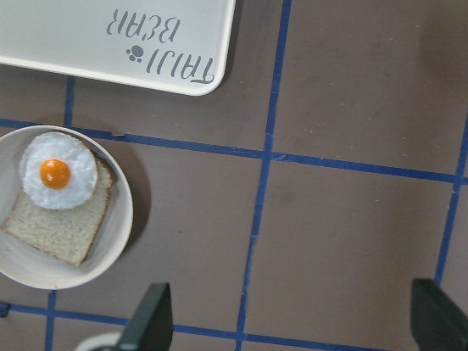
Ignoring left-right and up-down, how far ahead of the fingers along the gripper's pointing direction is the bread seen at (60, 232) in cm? 30.8cm.
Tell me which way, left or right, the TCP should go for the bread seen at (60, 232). Left.
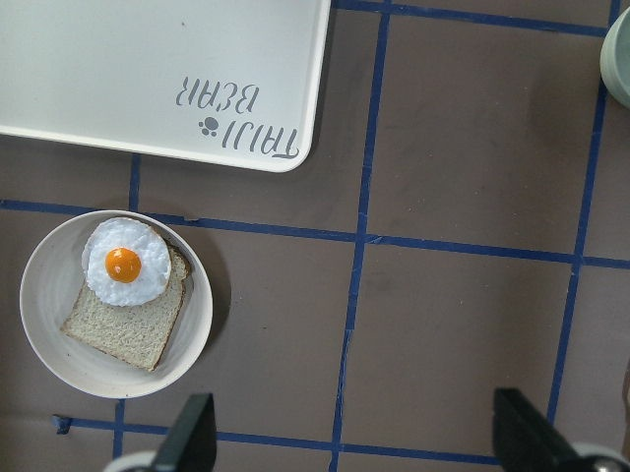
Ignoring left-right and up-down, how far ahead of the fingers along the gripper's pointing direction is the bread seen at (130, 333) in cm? 31.5cm.
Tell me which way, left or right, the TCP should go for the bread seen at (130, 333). Left.
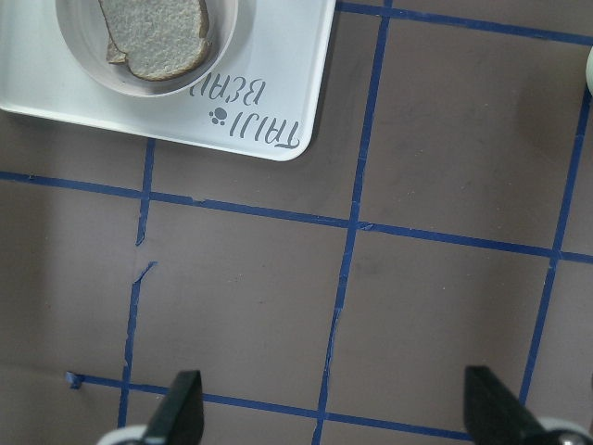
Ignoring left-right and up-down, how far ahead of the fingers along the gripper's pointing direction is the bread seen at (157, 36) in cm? 32.7cm.
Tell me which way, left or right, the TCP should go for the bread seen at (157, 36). Left.
